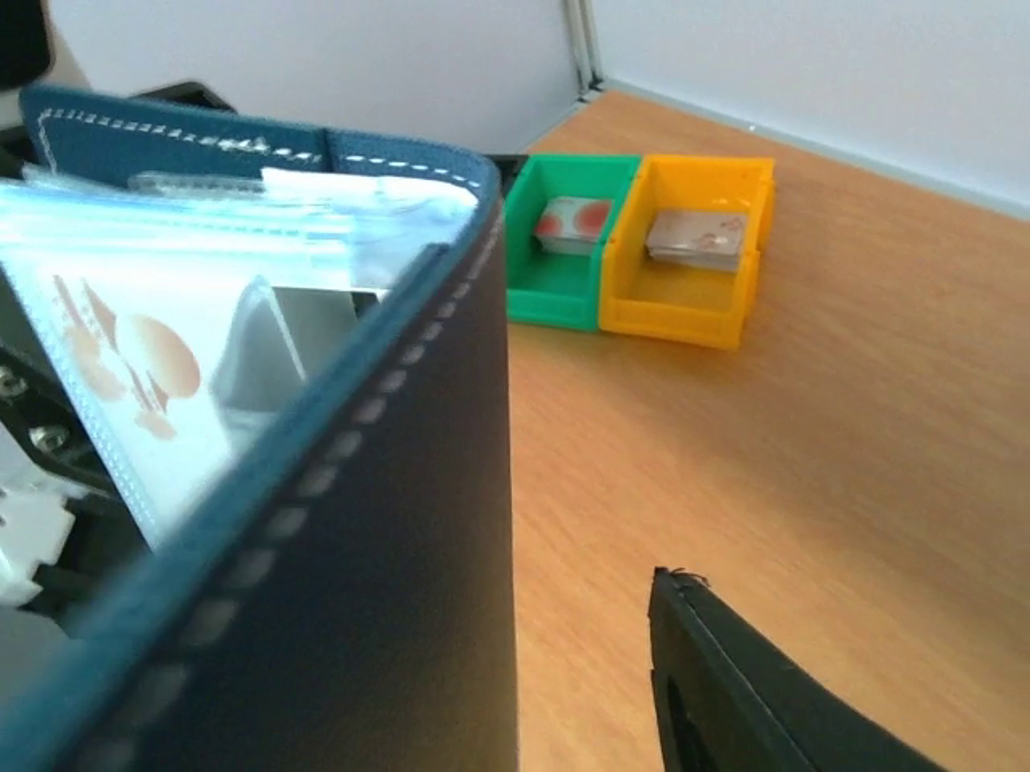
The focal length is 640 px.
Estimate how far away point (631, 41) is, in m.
0.802
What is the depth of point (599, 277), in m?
0.544
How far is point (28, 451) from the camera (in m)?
0.137
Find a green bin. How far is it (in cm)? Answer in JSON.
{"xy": [570, 243], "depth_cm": 64.6}
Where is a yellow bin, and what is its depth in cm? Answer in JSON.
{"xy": [692, 248], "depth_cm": 59.4}
